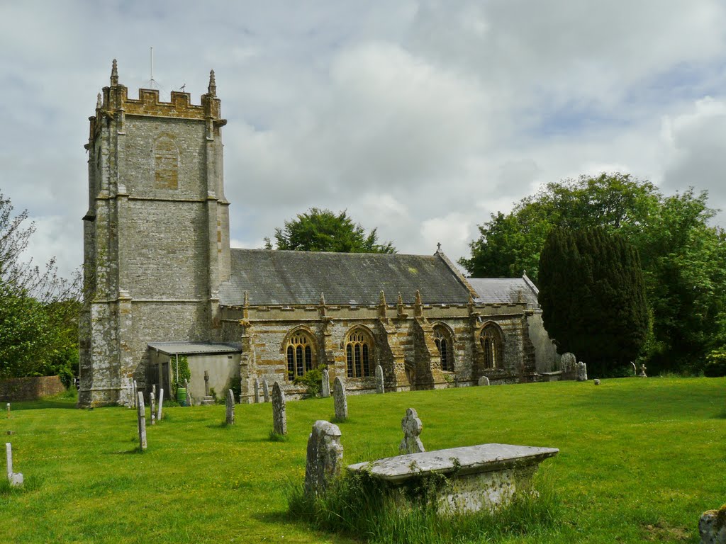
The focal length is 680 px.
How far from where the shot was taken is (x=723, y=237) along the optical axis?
40062 millimetres

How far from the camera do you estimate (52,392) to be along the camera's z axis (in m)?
44.8

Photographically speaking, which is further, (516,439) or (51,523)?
(516,439)

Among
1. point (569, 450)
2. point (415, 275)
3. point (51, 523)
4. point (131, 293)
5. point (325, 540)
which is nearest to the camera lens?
point (325, 540)

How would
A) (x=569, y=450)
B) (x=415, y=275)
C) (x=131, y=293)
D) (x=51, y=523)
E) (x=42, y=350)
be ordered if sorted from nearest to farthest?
(x=51, y=523) < (x=569, y=450) < (x=42, y=350) < (x=131, y=293) < (x=415, y=275)

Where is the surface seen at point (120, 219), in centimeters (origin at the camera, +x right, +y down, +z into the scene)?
(-1172, -252, 3284)

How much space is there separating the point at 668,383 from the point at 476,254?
27.1 meters

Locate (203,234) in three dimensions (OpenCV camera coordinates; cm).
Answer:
(-815, -194, 3475)

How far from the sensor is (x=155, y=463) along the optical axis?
13.6m

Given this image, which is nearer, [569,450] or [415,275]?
[569,450]

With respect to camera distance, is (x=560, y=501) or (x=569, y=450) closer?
(x=560, y=501)

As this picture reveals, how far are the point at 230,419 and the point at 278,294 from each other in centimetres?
1532

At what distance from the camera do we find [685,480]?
995 cm

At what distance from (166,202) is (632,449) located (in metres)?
27.3

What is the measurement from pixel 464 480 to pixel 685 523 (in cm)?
260

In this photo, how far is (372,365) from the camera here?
115 ft

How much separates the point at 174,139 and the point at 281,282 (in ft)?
29.9

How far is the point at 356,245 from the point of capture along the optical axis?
177ft

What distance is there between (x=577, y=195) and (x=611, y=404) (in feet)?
115

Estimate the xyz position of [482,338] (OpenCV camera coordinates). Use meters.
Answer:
(6.72, 3.77, 38.16)

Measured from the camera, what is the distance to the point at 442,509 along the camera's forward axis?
7730 mm

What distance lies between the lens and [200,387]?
99.1ft

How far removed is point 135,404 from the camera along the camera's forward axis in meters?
29.9
